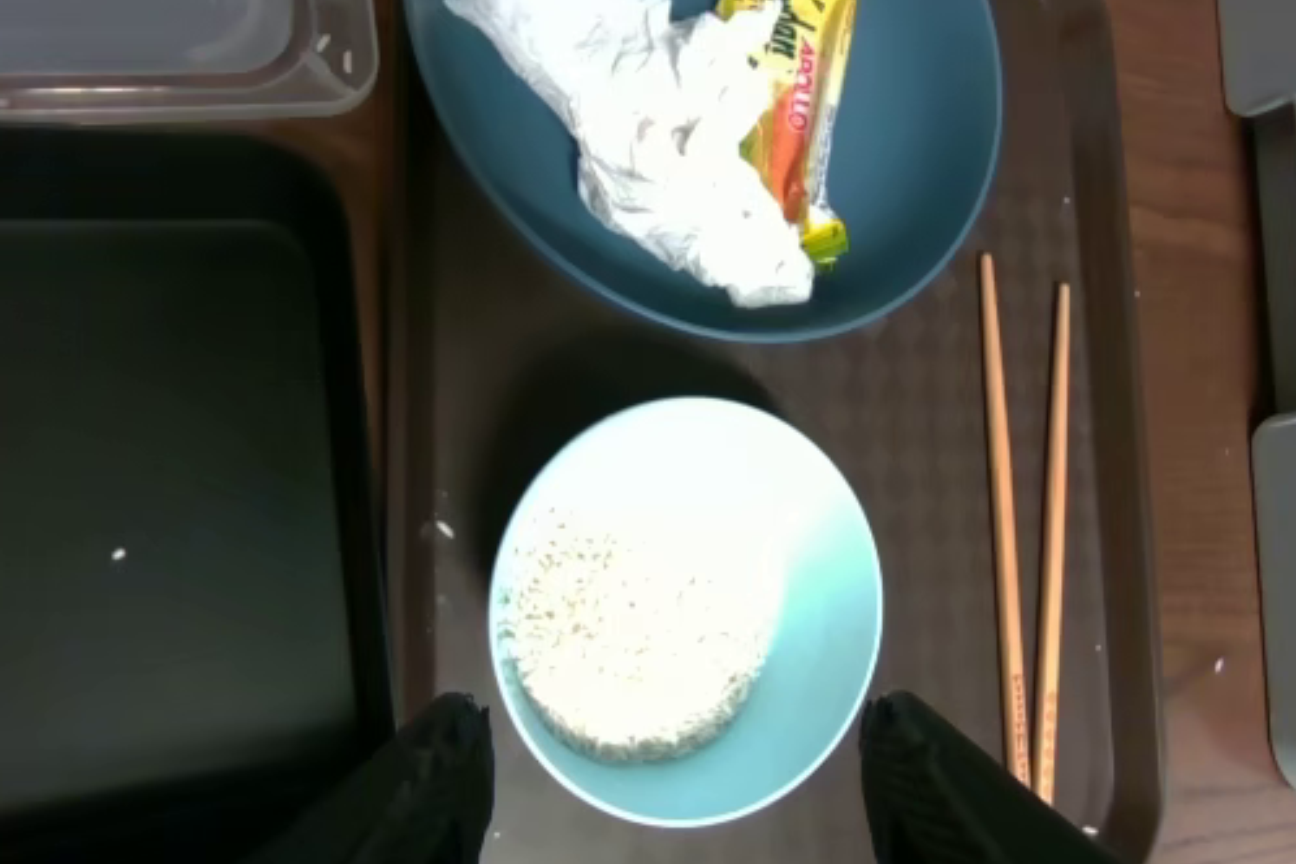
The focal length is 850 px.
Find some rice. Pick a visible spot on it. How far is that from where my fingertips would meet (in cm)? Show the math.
Where the fingertips would meet: at (661, 738), depth ≈ 9.5 cm
Rice: at (638, 618), depth ≈ 26.5 cm
Ahead = object depth − fingertip depth = 26.5 − 9.5 = 17.0 cm
Right of the fingertips ≈ -0.9 cm
Down from the fingertips ≈ 2.2 cm
Total distance = √(ahead² + right² + down²) = √(17.0² + (-0.9)² + 2.2²) = 17.2 cm
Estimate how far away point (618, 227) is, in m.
0.267
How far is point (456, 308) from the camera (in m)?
0.270
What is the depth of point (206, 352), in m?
0.241
